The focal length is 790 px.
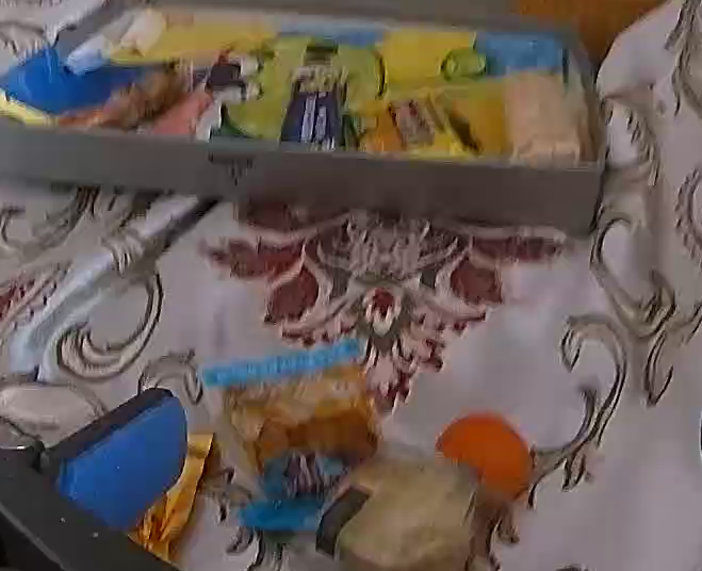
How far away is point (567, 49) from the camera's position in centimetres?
56.1

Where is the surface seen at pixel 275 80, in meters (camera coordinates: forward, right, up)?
(0.537, -0.054, 0.141)

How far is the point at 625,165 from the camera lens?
383 millimetres

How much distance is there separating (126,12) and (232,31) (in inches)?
3.48

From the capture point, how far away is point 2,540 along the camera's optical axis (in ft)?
0.261

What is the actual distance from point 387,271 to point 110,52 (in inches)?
12.76

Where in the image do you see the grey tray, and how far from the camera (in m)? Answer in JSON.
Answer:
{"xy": [284, 172], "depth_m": 0.391}

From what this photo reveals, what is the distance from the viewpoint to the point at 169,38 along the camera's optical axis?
59.4cm

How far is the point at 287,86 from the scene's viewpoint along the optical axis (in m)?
0.527

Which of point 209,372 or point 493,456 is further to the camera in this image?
point 209,372

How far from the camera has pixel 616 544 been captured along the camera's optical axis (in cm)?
24.4

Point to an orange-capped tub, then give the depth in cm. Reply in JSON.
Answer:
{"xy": [423, 509], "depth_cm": 25.9}

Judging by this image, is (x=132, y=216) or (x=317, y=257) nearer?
(x=317, y=257)

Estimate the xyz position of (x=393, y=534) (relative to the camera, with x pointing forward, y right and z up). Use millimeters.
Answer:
(252, 13, -82)

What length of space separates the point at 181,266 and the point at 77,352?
6.7cm

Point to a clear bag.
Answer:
[301, 434]

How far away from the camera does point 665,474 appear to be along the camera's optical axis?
0.260 m

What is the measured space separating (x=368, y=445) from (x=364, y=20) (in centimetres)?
38.7

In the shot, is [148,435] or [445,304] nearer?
[148,435]

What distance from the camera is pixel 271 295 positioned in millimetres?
367
